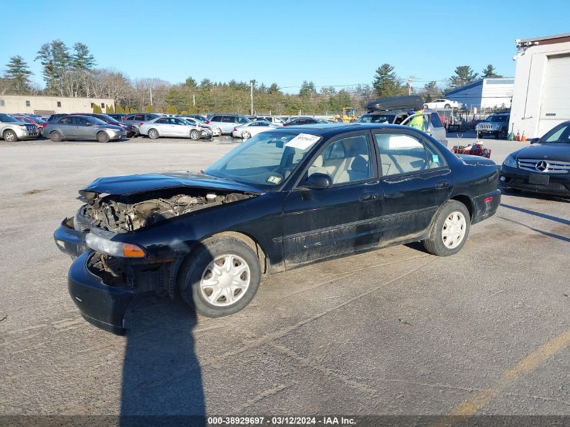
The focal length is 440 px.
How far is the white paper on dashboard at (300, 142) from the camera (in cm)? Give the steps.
Opposite edges: (285, 145), (320, 137)
True size ≈ 37.6 cm
Size in the image = √((320 − 285)² + (145 − 137)²) = 36 px
Depth = focal length × true size / size in the image = 440 × 37.6 / 36 = 459.6 cm
